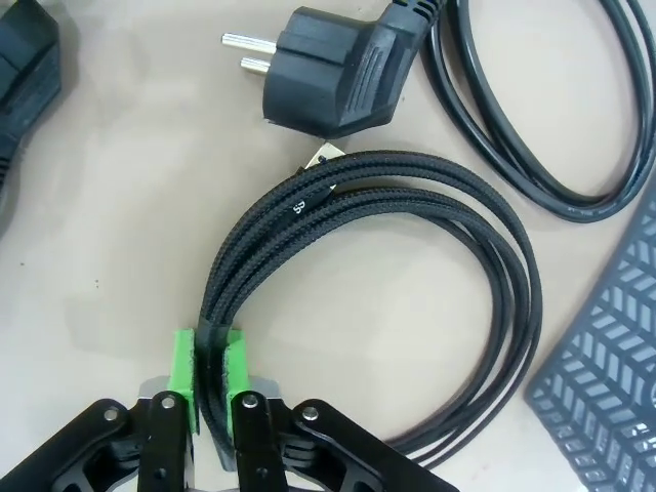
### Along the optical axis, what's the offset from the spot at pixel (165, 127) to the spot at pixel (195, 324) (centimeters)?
2.9

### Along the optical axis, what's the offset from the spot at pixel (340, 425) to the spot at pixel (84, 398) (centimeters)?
5.4

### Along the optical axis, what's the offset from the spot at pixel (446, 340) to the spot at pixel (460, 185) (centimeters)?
-3.2

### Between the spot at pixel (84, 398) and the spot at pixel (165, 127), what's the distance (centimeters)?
13.5

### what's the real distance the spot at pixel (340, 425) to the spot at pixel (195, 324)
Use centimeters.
7.6

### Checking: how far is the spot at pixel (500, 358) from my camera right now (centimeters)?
18.3

